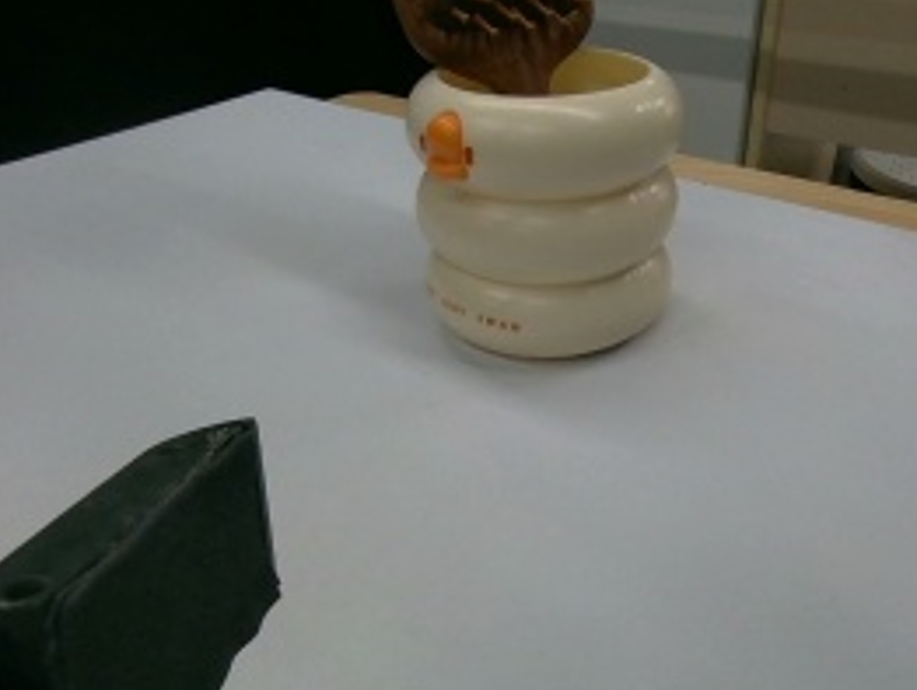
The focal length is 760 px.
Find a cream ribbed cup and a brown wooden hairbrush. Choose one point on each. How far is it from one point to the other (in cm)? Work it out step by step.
Cream ribbed cup: at (544, 201), depth ≈ 26.4 cm
Brown wooden hairbrush: at (495, 22), depth ≈ 27.3 cm
Offset across the image ≈ 6.9 cm
Depth offset = 27.3 − 26.4 = 0.9 cm
Total distance = √(offset across the image² + depth offset²) = √(6.9² + 0.9²) = 7.0 cm
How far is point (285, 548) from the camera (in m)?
0.225
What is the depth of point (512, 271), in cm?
27.6
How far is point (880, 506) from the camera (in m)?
0.236
